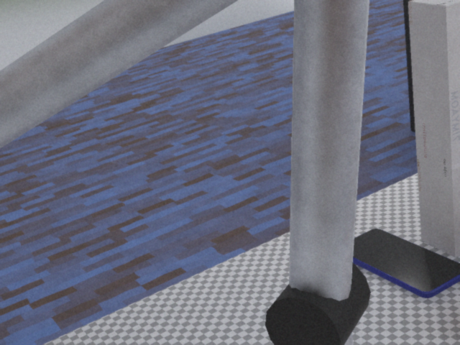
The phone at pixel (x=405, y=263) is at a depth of 82 cm.
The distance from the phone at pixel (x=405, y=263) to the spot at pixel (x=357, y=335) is 13 cm.
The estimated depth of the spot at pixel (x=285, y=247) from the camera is 91 cm.
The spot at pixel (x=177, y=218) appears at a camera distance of 271 cm.
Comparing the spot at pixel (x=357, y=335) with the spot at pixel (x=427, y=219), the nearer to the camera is the spot at pixel (x=357, y=335).
